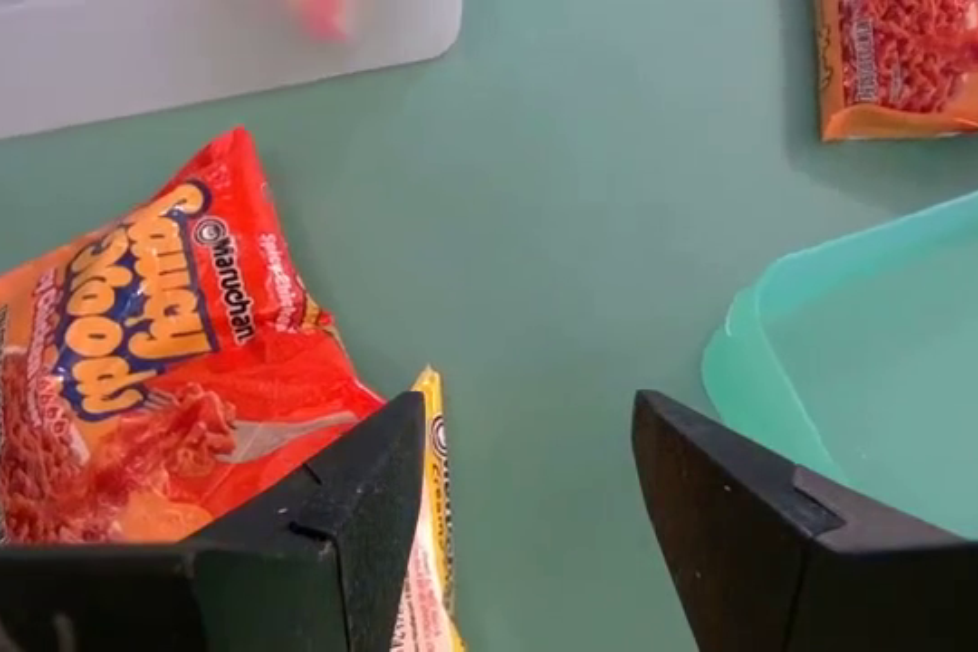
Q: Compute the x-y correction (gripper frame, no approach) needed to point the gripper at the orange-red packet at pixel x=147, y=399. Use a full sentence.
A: Move the gripper 10.7 centimetres to the left and 2.2 centimetres down.
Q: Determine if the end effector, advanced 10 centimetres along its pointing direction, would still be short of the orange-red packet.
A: Nope
